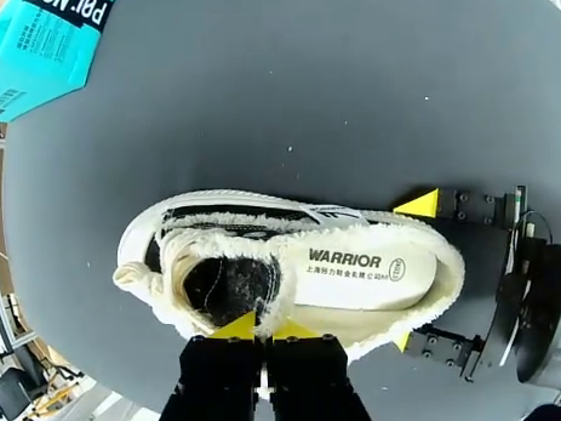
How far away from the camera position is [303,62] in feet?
0.610

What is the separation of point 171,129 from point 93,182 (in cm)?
12.2

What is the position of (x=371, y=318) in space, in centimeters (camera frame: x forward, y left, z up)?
(15.8, -6.4, -7.3)

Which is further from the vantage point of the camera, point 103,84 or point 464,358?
point 103,84

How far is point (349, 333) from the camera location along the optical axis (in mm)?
147

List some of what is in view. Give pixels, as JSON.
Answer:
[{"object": "shoebox", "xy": [45, 20]}]

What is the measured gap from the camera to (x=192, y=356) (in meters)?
0.073

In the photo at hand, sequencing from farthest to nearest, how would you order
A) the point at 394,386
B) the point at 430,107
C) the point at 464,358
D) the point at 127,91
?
the point at 127,91 > the point at 394,386 > the point at 430,107 > the point at 464,358

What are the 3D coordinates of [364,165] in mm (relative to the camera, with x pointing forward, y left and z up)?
(185, -63, 34)

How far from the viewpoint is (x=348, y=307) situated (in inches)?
6.72

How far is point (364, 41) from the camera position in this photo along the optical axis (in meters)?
0.175

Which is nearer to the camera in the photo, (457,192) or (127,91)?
(457,192)

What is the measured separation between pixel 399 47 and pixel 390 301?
0.204m

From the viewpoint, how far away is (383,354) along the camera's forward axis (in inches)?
7.56

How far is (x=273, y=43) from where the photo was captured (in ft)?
0.619

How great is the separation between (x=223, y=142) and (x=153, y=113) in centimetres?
8.5

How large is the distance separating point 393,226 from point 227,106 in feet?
0.521

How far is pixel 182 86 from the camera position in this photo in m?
0.207
